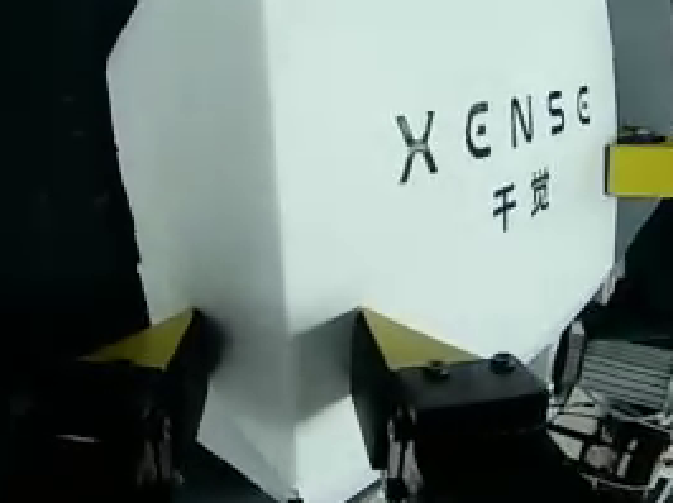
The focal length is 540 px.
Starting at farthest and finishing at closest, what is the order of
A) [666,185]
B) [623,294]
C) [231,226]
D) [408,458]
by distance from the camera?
[623,294] > [666,185] > [231,226] > [408,458]

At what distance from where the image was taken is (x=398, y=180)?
12.0 cm

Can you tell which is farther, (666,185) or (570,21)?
(666,185)

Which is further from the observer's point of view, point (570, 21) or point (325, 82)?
point (570, 21)

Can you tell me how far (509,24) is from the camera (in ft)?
0.479

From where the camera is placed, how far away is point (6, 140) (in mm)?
90

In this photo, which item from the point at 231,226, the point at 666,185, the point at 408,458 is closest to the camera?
the point at 408,458

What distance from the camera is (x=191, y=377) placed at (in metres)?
0.102

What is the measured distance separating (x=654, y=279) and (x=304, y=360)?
1.222 metres

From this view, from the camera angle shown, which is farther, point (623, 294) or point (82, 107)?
point (623, 294)

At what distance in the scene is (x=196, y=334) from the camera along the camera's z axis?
0.109 m

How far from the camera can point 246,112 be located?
3.68 inches

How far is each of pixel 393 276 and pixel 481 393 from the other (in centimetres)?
4.9

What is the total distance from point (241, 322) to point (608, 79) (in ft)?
0.682

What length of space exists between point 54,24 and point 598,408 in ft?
7.132

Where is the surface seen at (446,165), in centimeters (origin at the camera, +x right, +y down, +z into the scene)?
(2.8, -2.1, 13.3)

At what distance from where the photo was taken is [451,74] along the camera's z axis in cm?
12.8

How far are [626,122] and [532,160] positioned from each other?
10.90 inches

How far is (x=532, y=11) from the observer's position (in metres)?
0.156

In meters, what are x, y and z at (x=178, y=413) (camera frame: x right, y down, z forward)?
(-0.027, 0.030, 0.091)

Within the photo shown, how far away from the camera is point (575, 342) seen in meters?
1.650

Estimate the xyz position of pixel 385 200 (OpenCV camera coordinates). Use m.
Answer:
(0.011, -0.011, 0.119)

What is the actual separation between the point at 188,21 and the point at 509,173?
0.108 meters
